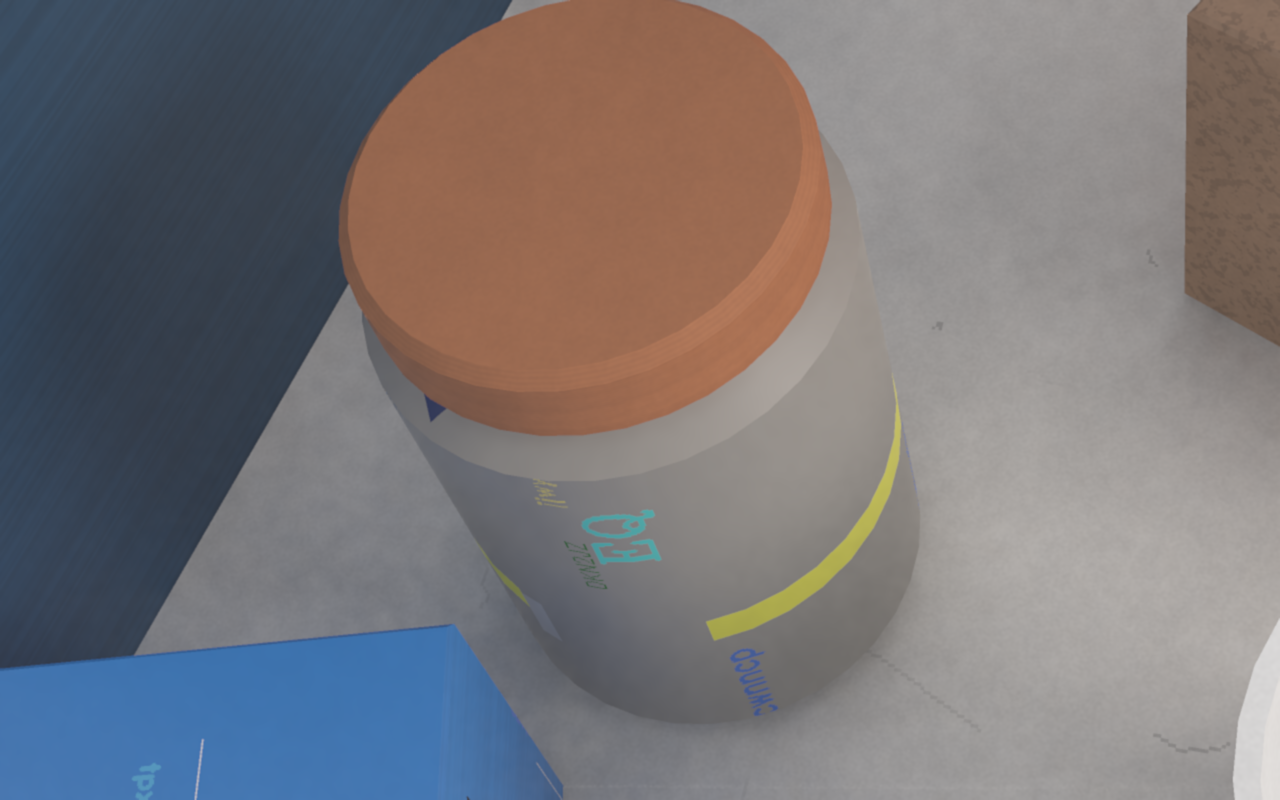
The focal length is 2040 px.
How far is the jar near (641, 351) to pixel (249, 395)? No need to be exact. 15 cm
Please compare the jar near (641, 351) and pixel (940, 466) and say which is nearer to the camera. The jar near (641, 351)
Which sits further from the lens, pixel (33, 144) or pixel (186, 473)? Pixel (186, 473)
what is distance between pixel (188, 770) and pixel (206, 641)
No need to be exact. 9 cm
